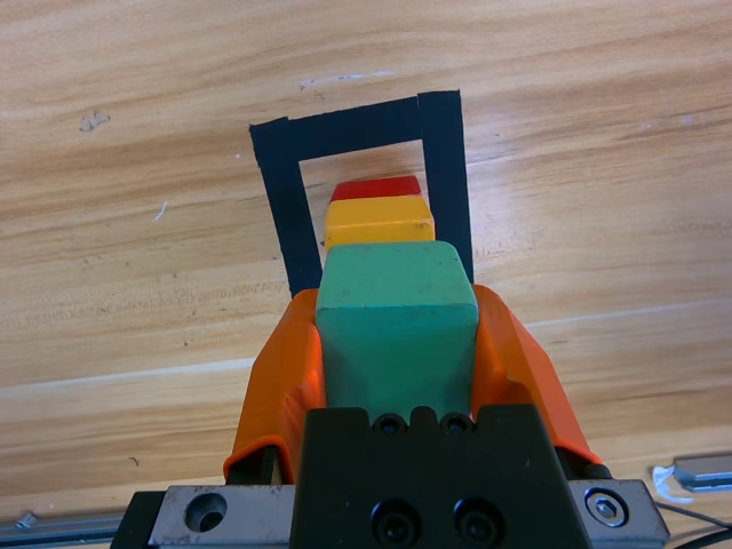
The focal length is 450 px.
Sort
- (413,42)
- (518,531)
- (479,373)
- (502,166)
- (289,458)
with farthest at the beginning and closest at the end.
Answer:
(502,166), (413,42), (479,373), (289,458), (518,531)

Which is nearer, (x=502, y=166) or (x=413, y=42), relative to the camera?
(x=413, y=42)

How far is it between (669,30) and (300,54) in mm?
165

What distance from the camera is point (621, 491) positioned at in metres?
0.075

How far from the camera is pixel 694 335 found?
257 millimetres

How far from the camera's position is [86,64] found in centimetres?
21.2

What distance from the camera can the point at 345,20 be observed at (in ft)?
0.658

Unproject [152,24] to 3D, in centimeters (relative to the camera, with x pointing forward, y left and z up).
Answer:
(20.4, 9.7, 11.6)

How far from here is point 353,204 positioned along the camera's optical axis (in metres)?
0.170

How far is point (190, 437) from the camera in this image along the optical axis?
0.985 feet

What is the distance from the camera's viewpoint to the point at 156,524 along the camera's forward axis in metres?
0.072

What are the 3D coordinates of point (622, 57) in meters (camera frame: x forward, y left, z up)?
(0.202, -0.117, 0.100)

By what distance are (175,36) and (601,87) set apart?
199mm

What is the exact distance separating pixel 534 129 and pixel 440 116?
0.046 meters

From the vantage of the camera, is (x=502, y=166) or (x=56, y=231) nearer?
(x=502, y=166)

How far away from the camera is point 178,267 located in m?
0.251

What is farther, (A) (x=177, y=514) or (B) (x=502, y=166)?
(B) (x=502, y=166)

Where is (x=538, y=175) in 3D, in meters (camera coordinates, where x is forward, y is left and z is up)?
(0.224, -0.087, 0.051)

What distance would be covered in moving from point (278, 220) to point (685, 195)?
0.209m

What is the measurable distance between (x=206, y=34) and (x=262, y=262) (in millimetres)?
113

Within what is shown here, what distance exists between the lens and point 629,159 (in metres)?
0.220

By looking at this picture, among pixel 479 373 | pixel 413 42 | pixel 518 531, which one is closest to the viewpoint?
pixel 518 531

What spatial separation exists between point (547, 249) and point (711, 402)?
15.2cm
